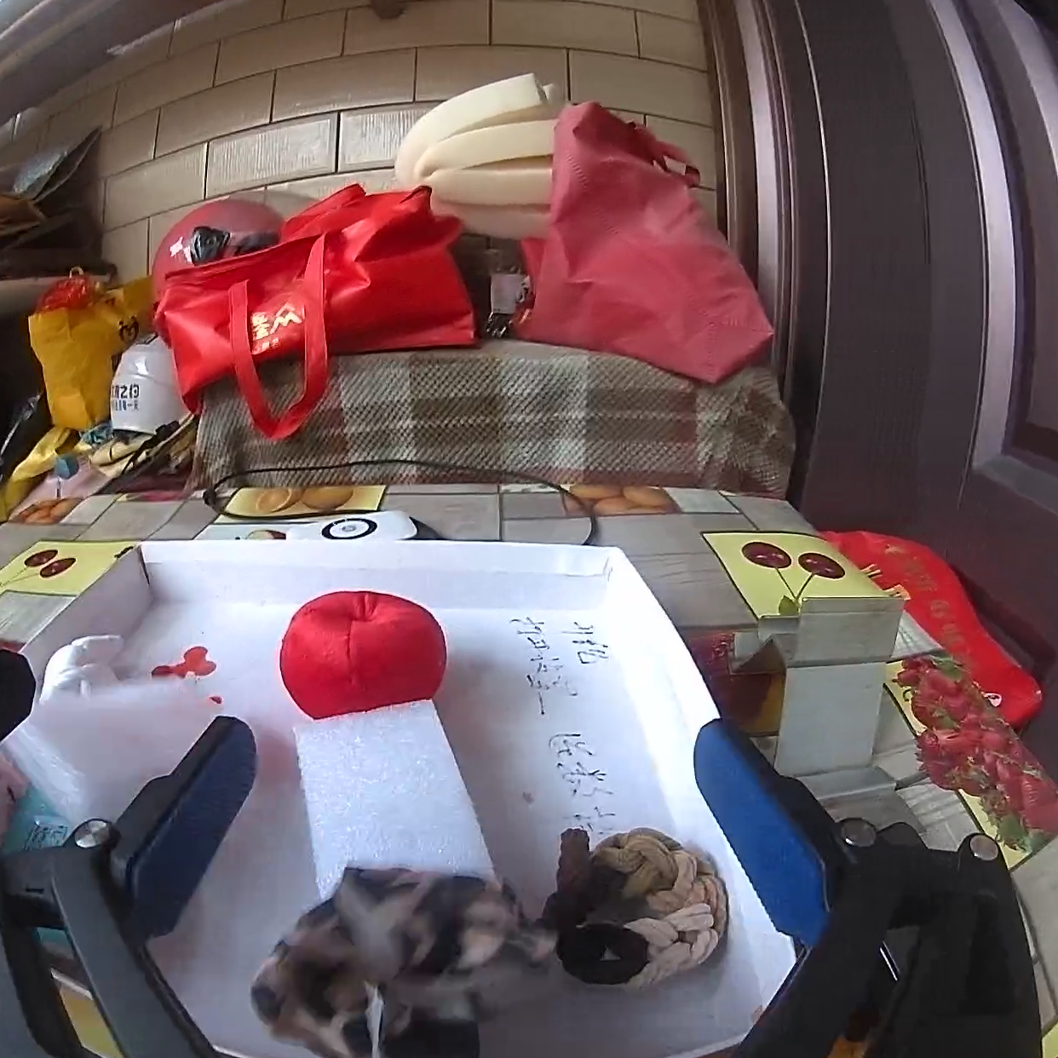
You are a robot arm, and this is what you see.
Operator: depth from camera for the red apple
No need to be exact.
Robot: 19 cm from the camera.
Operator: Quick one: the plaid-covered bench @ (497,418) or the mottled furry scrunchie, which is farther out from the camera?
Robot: Looks like the plaid-covered bench.
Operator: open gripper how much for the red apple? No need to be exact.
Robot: Just about 7 cm.
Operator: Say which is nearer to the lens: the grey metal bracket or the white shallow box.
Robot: The grey metal bracket sits closer.
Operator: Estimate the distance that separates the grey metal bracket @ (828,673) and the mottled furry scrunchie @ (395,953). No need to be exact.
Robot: Approximately 19 cm.
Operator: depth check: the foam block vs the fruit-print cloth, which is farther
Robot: My answer is the fruit-print cloth.
